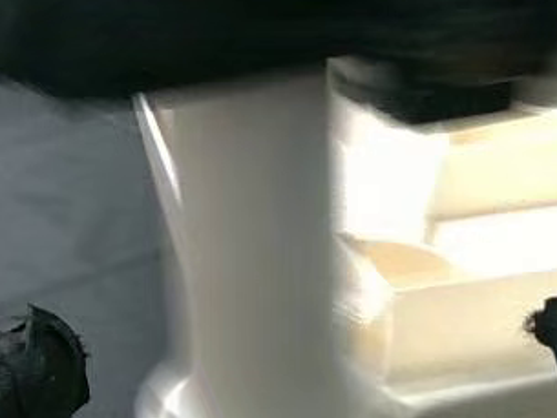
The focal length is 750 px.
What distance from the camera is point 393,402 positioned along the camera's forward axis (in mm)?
180

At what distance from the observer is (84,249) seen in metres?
0.361

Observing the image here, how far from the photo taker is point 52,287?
326 mm

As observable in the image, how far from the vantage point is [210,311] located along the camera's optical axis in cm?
15.7

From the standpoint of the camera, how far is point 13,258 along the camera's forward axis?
354mm

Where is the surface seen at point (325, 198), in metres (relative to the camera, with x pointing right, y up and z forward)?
(0.009, 0.002, 0.147)

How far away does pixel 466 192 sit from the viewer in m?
0.359

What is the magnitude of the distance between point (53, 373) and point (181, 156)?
6.1 centimetres

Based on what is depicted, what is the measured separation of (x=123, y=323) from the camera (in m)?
0.297

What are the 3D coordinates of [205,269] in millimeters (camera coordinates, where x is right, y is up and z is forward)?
(-15, -13, 153)

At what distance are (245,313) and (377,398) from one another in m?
0.045

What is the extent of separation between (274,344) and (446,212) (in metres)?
0.216

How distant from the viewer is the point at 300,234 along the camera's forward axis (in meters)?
0.147

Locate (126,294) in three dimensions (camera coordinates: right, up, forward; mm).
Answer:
(-65, -37, 320)

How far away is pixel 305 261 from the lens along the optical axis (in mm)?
151
